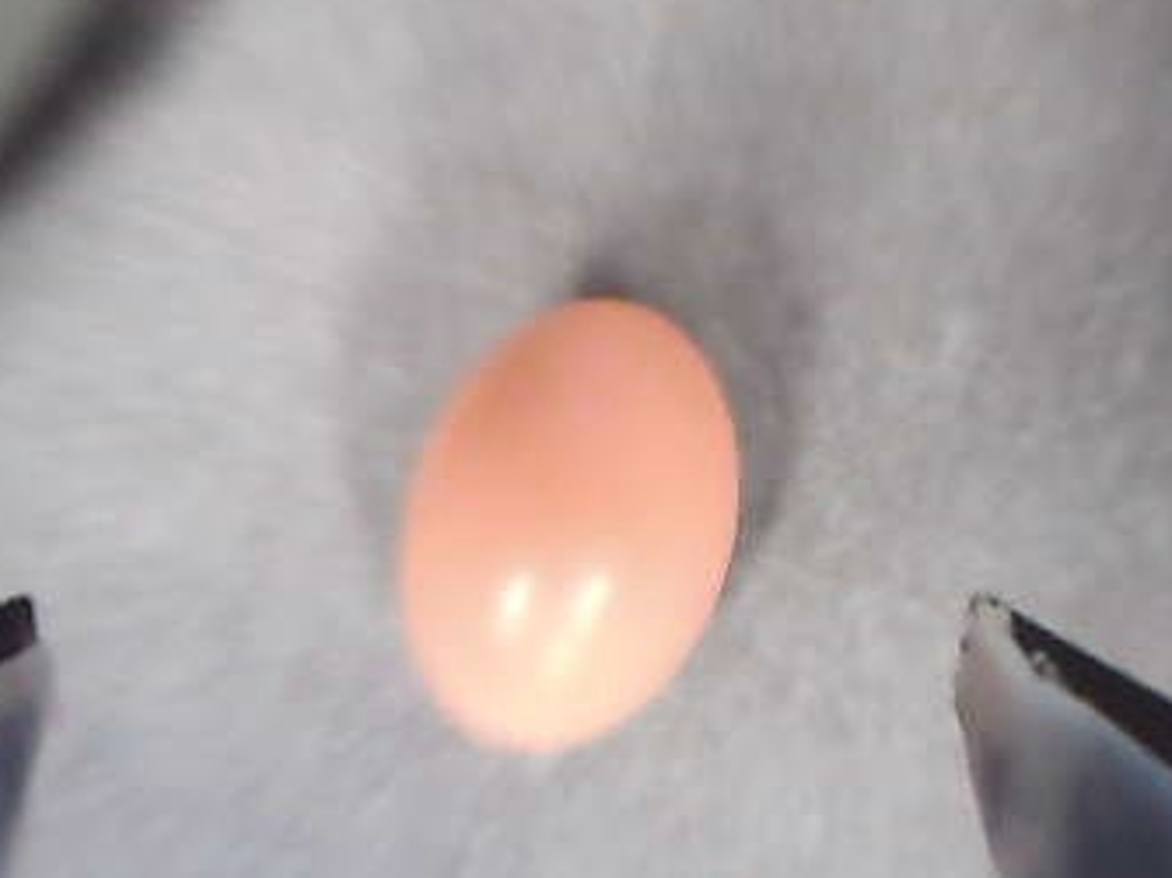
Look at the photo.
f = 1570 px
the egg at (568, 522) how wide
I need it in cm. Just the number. 4.3
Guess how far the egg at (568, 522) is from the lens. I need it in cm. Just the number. 18.9
